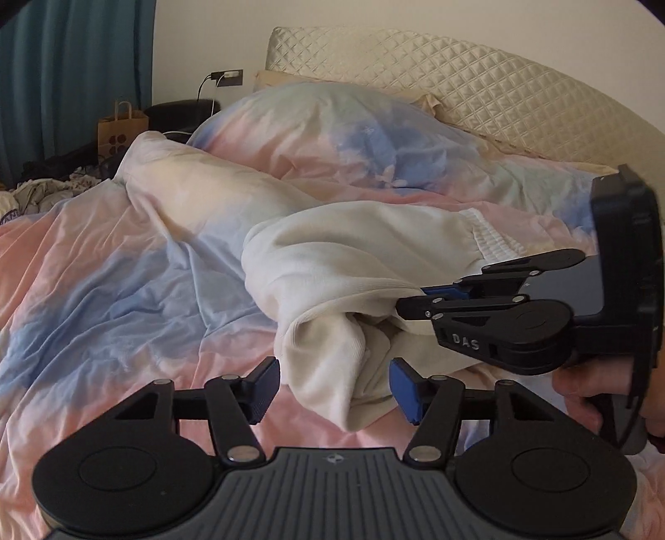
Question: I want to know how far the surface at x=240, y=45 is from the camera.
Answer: About 119.6 cm

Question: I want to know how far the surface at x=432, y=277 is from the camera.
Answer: About 35.2 cm

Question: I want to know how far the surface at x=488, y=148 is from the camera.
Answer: About 89.1 cm

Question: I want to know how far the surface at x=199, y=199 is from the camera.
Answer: About 52.4 cm

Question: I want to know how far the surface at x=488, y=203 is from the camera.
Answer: About 70.2 cm

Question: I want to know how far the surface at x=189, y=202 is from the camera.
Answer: About 53.4 cm

